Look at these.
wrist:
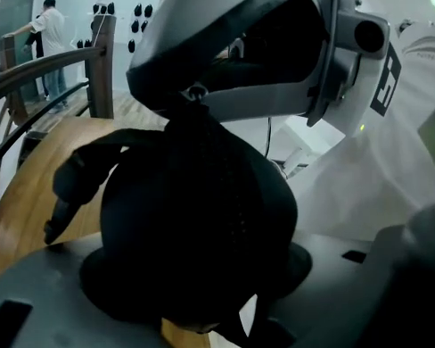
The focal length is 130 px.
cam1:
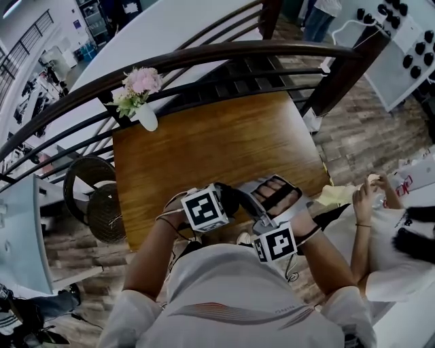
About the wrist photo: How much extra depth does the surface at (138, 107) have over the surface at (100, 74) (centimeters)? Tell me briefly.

By about 128.3 cm.

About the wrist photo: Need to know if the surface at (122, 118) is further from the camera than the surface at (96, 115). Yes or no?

yes

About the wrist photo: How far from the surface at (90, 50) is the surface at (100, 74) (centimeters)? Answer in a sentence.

The distance is about 26.3 cm.

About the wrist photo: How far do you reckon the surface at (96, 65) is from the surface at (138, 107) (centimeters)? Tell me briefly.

148.0 cm or so.

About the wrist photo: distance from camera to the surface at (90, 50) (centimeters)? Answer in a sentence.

That's 41.1 cm.

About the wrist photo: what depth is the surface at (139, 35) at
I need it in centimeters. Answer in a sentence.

The surface at (139, 35) sits about 142.6 cm away.

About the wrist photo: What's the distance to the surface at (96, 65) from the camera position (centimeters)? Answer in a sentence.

I'd say 57.1 cm.

